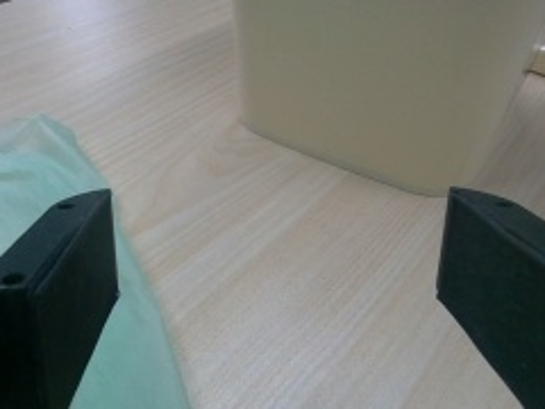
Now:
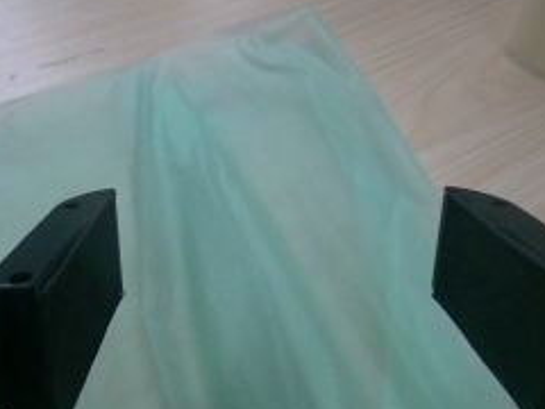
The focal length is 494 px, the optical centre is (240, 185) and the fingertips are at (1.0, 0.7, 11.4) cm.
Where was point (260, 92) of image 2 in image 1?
out of view
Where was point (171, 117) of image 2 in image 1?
out of view
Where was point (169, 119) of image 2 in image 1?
out of view
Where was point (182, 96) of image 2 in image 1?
out of view
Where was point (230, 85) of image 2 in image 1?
out of view
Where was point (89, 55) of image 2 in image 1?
out of view
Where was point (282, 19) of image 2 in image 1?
[14, 127]
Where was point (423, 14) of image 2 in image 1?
[173, 98]
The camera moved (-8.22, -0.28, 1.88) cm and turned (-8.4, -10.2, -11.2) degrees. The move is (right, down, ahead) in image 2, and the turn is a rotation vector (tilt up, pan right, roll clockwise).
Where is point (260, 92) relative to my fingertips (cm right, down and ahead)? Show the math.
Same point in image 1: out of view, so can't triangulate
Depth: about 23.3 cm
Right of the camera = (x - centre x) * depth / focal length = (260 - 240) * 23.3 / 494 = 0.9 cm
Down from the camera = (y - centre y) * depth / focal length = (92 - 185) * 23.3 / 494 = -4.4 cm
From the fingertips = (right, down, depth) - fingertips = (0.9, -4.4, 23.3) - (1.0, 0.7, 11.4) = (-0.1, -5.1, 11.9) cm
If I closed now, would that point be between the fingertips? no
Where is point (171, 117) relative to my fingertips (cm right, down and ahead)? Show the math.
Same point in image 1: out of view, so can't triangulate
Depth: about 22.2 cm
Right of the camera = (x - centre x) * depth / focal length = (171 - 240) * 22.2 / 494 = -3.1 cm
Down from the camera = (y - centre y) * depth / focal length = (117 - 185) * 22.2 / 494 = -3.1 cm
From the fingertips = (right, down, depth) - fingertips = (-3.1, -3.1, 22.2) - (1.0, 0.7, 11.4) = (-4.1, -3.8, 10.8) cm
If I closed now, would that point be between the fingertips? no
